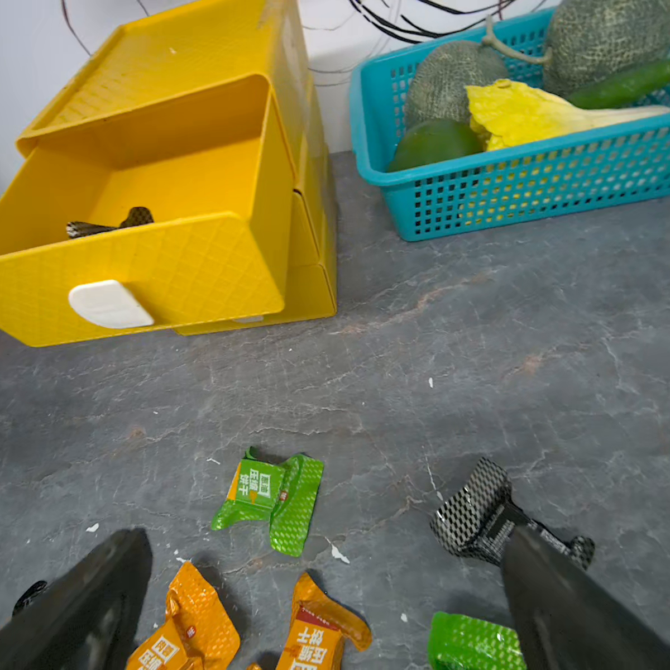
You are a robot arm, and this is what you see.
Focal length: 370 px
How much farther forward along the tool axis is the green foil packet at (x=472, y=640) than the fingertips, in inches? 2.2 in
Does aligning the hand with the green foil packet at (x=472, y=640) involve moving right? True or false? true
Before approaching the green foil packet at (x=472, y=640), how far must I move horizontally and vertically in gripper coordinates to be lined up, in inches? right by 3.3 in and down by 6.1 in
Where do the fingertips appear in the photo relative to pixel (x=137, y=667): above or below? above
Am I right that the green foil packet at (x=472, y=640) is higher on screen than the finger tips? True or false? false
